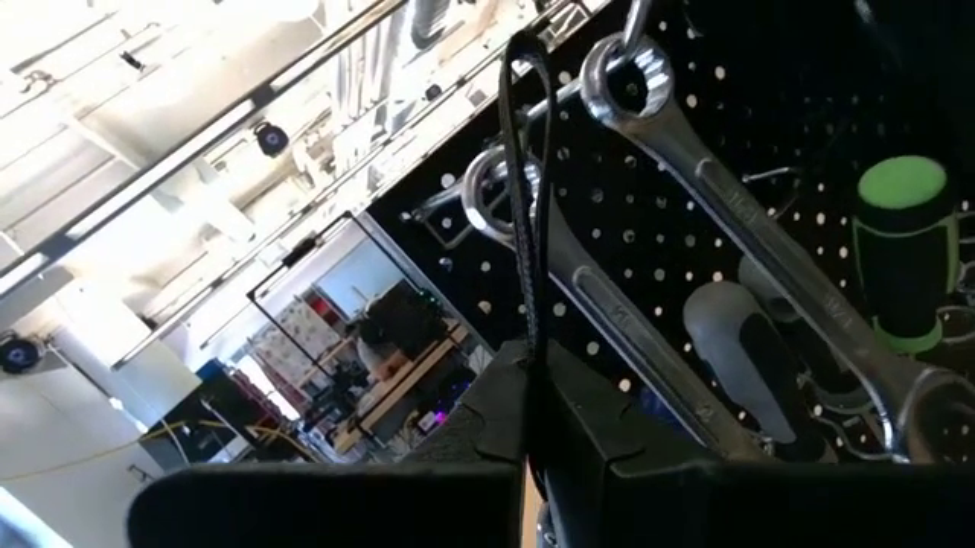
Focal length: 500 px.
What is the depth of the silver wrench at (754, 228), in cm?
12.5
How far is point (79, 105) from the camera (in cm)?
285.1
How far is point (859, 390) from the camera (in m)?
0.22
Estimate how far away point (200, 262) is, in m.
3.99
